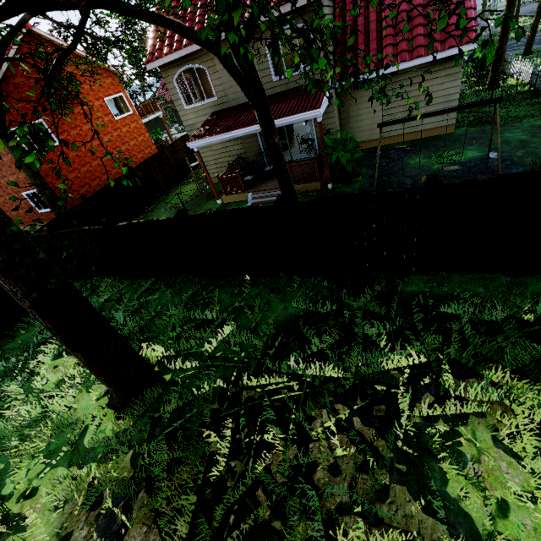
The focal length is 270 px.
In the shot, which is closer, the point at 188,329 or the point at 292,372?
the point at 292,372

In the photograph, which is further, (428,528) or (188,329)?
(188,329)

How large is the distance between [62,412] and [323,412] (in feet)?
19.7

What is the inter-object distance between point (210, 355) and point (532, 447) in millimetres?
5978

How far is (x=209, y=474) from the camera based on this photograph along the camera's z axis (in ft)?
15.0

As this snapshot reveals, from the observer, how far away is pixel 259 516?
411 cm

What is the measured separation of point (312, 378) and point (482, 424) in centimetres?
277

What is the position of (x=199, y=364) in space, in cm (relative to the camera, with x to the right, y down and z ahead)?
(-175, 231, 662)

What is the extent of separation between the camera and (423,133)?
12875 mm

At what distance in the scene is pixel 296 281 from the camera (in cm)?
773

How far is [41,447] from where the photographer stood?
6.04m

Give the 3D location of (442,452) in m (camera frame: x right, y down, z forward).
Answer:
(2.53, 2.68, 3.97)

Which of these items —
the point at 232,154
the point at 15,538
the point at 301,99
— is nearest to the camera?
the point at 15,538

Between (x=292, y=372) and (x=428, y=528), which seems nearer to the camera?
(x=428, y=528)

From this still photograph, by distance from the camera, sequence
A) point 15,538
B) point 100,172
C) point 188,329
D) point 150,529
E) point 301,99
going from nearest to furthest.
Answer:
1. point 150,529
2. point 15,538
3. point 188,329
4. point 301,99
5. point 100,172

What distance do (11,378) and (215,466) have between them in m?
7.38

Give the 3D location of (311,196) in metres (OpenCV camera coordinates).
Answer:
(1.76, -3.18, 11.63)

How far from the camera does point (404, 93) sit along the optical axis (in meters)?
12.1

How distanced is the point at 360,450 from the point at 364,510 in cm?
74

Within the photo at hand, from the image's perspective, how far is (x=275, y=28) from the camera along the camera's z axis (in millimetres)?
3695

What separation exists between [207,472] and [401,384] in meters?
3.81

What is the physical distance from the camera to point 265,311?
7.24m

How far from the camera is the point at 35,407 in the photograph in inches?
275
